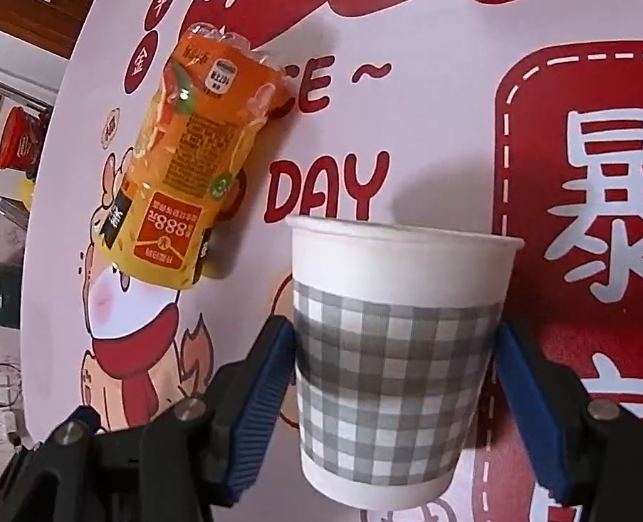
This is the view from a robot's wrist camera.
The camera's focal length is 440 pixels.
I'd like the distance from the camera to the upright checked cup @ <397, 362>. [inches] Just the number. 4.2
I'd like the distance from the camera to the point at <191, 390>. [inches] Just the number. 9.8
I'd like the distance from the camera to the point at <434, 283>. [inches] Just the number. 3.9
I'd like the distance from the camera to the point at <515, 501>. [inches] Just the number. 5.3
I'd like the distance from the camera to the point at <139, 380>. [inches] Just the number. 11.3
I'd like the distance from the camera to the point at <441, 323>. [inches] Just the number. 4.0
